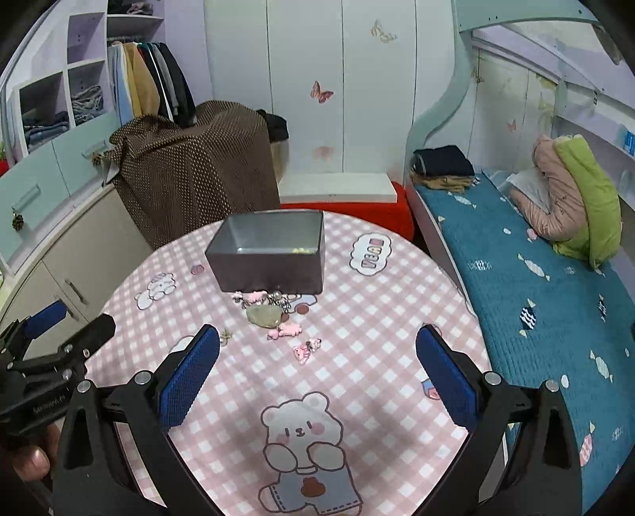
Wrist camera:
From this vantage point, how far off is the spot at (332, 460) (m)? ~0.158m.
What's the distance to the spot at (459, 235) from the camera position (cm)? ~83.4cm.
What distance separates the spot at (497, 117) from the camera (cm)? ~100.4cm.
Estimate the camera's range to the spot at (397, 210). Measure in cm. ~116.8cm.
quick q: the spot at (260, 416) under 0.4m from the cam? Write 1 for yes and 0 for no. 1
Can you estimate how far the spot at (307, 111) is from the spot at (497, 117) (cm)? ~117.3cm.
